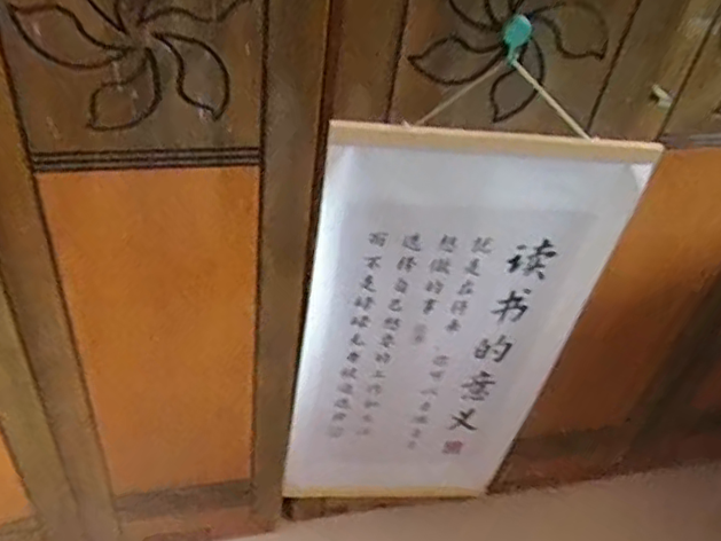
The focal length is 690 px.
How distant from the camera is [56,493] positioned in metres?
1.115

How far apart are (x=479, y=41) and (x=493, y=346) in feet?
1.635

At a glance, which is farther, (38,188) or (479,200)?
(479,200)

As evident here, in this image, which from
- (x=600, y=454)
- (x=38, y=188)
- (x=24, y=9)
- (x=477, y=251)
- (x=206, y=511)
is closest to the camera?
(x=24, y=9)

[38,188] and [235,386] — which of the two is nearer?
[38,188]

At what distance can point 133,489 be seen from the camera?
46.58 inches

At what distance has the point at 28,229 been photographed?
2.489 feet

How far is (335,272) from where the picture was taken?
0.935 meters

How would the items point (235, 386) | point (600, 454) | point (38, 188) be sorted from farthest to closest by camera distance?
point (600, 454) > point (235, 386) > point (38, 188)

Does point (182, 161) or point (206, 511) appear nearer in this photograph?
point (182, 161)

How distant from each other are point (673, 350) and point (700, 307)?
5.09 inches

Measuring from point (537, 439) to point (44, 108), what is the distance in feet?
3.760

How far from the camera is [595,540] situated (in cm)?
166.1

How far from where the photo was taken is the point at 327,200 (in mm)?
852

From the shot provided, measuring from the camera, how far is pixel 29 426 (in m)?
0.981

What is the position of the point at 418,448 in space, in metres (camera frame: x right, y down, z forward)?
(0.104, 0.317, 1.239)

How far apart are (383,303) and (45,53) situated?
0.540 metres

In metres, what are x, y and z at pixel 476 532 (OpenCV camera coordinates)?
(0.267, 0.604, 1.609)

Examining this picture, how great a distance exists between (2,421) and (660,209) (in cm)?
103.9

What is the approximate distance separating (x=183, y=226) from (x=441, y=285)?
0.367 m

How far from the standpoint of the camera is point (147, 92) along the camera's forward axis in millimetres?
685

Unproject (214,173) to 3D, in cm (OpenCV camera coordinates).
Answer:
(-15.9, -10.6, 75.4)

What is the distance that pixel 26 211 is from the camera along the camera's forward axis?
2.442 ft
